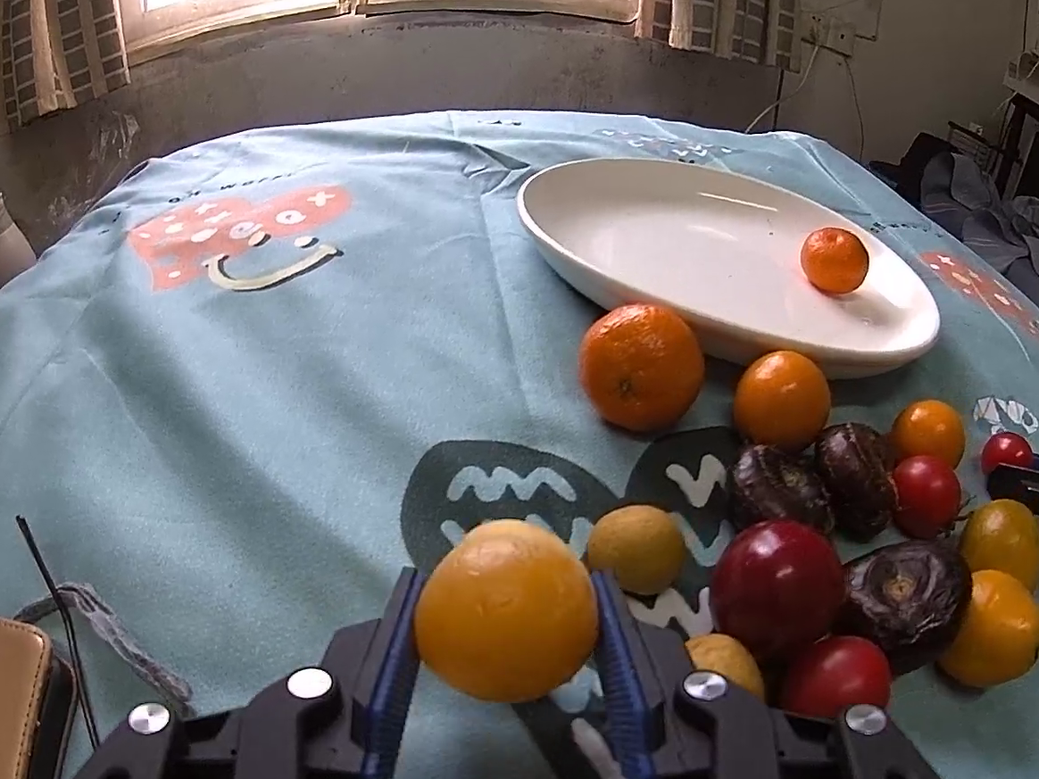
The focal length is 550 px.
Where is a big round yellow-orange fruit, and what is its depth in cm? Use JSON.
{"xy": [506, 623], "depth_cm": 9.2}
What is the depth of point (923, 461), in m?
0.164
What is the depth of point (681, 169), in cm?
36.6
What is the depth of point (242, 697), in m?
0.122
